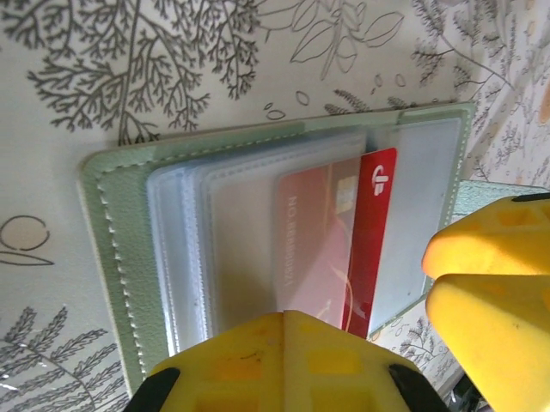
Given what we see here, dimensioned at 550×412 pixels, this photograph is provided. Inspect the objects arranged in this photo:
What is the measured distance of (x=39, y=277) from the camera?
6.6 cm

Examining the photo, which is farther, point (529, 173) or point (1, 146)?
point (529, 173)

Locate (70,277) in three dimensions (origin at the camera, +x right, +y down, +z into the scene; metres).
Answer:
(-0.043, 0.015, 0.069)

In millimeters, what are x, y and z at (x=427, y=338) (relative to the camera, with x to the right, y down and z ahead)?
(106, 94, 236)

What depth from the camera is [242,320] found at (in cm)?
8.8

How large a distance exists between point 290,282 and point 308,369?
0.03 m

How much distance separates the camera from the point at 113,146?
6.7 centimetres

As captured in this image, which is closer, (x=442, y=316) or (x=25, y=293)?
(x=25, y=293)

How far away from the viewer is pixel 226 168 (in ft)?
0.23

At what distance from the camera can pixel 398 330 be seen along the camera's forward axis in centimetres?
19.5

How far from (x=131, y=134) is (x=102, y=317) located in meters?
0.04

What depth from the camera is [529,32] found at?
0.18 meters

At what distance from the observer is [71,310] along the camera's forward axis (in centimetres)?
7.2

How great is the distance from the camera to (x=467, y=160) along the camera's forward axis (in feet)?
0.59

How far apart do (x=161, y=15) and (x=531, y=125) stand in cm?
26.3

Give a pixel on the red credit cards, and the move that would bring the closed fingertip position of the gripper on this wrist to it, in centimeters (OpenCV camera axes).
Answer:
(375, 232), offset (3.3, -2.5, 2.6)

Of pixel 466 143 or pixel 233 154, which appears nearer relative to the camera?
pixel 233 154
